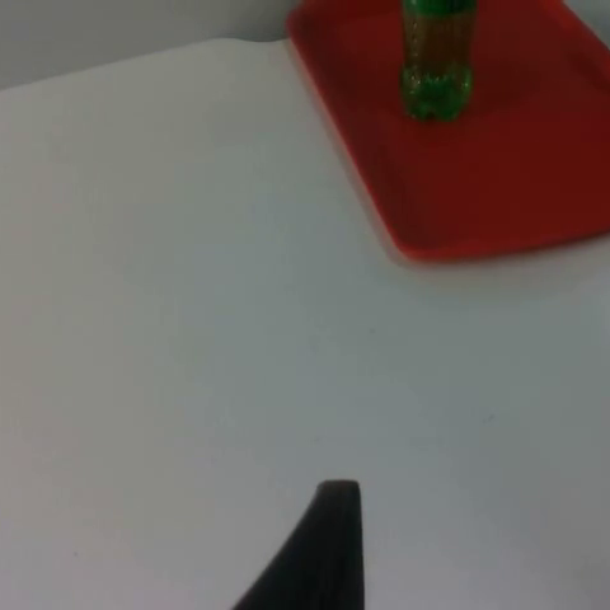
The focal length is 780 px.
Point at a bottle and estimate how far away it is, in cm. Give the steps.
Position in the image: (437, 26)
Opposite edges: (405, 58), (470, 60)
Size in the image = √((470 − 405)² + (60 − 58)²) = 65 px
Physical size ≈ 5.1 cm
Depth = focal length × physical size ÷ size in the image = 780 × 5.1 ÷ 65 = 61.2 cm
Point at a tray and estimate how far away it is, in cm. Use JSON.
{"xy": [562, 151], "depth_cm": 61.6}
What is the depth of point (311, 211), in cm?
57.8
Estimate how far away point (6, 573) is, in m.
0.402
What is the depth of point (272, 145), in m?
0.628
